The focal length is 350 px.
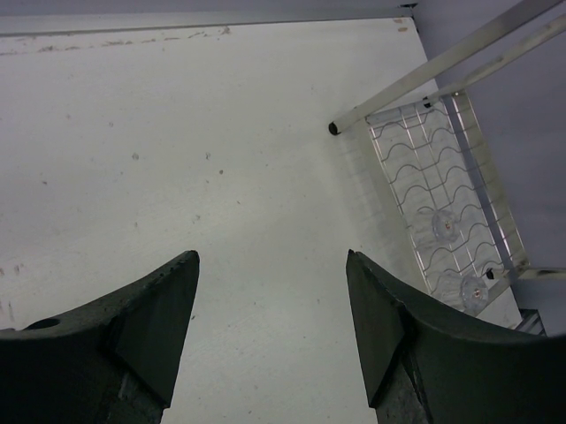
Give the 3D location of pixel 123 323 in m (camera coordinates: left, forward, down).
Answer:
(0.039, 0.080, 0.025)

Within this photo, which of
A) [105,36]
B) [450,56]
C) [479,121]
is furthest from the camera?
[479,121]

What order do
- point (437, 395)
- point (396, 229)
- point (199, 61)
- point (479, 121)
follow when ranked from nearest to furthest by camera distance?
point (437, 395)
point (199, 61)
point (396, 229)
point (479, 121)

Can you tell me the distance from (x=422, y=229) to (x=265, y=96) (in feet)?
0.999

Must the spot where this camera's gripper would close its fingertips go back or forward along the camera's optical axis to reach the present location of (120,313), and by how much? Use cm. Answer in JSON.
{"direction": "back", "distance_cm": 6.7}

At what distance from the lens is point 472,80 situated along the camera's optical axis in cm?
61.0

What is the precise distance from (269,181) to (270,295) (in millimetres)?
160

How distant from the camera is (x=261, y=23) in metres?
0.533

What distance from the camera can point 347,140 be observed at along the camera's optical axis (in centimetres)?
58.2

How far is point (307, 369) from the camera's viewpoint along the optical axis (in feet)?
1.574

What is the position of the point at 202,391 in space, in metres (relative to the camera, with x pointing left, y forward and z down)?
(0.103, 0.408, 0.211)

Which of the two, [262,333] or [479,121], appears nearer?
[262,333]

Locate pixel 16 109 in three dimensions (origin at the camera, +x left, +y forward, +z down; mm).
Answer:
(287, 360, -112)

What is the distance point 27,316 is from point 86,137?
0.651 feet

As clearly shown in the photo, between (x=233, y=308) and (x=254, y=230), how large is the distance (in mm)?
106

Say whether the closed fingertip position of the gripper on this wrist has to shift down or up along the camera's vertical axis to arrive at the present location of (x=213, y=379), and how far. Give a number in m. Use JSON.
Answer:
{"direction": "down", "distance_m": 0.176}

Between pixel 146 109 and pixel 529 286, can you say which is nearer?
pixel 146 109

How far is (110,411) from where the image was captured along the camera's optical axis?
0.246ft

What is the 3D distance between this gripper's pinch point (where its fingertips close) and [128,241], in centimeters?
30.2

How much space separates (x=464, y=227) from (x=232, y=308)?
0.444 metres

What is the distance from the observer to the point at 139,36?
43.5 centimetres

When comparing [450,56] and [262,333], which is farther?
[262,333]

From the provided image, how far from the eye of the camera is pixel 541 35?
1.525ft

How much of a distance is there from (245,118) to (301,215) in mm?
161

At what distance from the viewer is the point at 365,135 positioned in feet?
1.681

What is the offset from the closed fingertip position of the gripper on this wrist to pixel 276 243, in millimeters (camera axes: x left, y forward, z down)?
(9, 338, 16)

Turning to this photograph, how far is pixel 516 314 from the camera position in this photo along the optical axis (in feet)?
2.429
